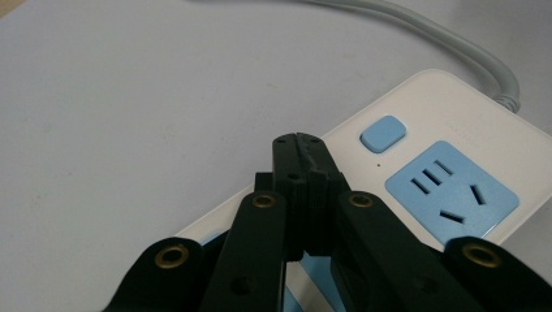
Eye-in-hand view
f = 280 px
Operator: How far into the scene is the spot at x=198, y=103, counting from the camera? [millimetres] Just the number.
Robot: 167
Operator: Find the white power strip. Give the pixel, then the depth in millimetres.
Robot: x=449, y=124, 112 mm
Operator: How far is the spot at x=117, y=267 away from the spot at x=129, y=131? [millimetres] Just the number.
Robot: 75
